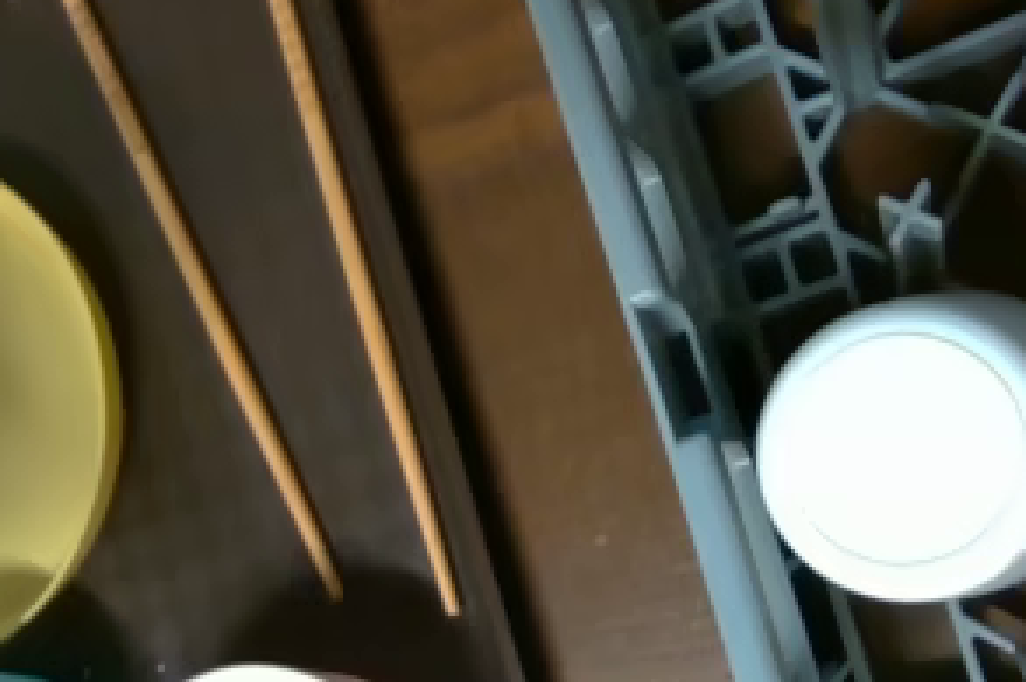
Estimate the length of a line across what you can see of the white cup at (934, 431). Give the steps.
Real size ~ 5.7 cm
Endpoints: (912, 297), (962, 597)
Size in pixels = sqrt((962 - 912)**2 + (597 - 297)**2) = 304 px
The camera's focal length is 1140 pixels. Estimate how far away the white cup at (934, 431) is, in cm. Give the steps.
Distance from the camera = focal length * real size / size in pixels = 1140 * 5.7 / 304 = 21.4 cm
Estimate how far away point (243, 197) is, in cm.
38.0
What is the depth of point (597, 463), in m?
0.343
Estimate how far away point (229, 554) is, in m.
0.387
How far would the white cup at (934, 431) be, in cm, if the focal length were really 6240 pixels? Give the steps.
Distance from the camera = focal length * real size / size in pixels = 6240 * 5.7 / 304 = 117.0 cm
